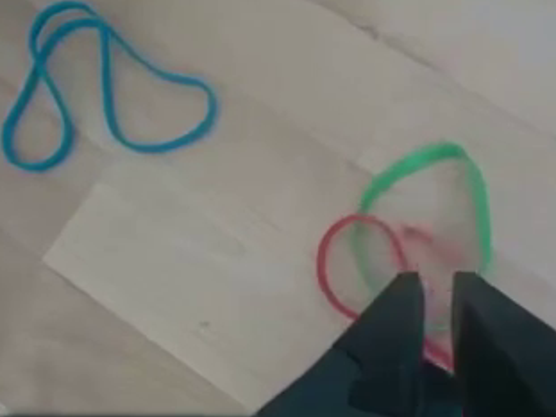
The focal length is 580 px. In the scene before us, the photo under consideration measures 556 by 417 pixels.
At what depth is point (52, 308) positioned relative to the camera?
22.7 centimetres

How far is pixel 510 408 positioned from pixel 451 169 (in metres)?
0.151

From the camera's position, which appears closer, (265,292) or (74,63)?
(265,292)

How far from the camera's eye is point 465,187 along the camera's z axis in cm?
20.7

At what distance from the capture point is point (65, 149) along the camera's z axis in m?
0.240

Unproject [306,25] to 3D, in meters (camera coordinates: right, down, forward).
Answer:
(0.012, -0.073, 0.233)

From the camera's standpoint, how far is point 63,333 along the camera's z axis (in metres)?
0.224

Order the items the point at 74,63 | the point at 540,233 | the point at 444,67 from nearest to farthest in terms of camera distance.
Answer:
the point at 540,233 < the point at 444,67 < the point at 74,63

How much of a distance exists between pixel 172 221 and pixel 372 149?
79mm

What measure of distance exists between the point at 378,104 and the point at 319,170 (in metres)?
0.034

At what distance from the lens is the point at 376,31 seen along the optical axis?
227 millimetres

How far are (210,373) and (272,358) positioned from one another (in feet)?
0.074

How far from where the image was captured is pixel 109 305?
22.3 cm

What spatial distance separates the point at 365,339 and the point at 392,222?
0.138m

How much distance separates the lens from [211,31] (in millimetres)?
240

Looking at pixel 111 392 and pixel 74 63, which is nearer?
pixel 111 392

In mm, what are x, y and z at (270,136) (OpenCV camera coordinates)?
(-2, -27, 226)

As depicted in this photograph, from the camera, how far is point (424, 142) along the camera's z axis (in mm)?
214

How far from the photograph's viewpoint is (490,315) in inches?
3.19

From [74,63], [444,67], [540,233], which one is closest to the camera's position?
[540,233]

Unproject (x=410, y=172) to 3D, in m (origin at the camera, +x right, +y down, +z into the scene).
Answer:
(0.050, -0.013, 0.213)

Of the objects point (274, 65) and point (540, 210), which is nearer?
point (540, 210)

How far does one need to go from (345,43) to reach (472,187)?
75 mm
